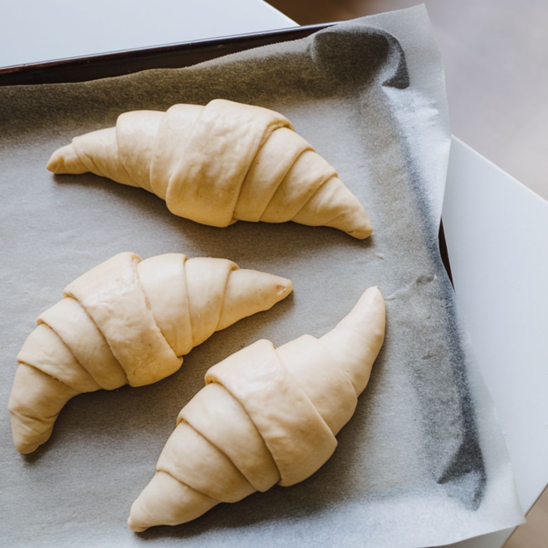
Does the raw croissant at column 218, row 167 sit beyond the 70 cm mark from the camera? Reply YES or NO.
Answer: NO
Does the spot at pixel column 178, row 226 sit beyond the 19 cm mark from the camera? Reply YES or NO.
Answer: YES
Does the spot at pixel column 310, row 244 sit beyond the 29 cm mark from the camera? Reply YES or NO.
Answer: YES
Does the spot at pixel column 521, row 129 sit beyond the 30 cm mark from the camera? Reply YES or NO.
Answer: YES
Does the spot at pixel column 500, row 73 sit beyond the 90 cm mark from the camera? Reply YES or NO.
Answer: NO
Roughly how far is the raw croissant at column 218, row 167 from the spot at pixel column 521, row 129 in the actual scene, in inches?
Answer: 8.1
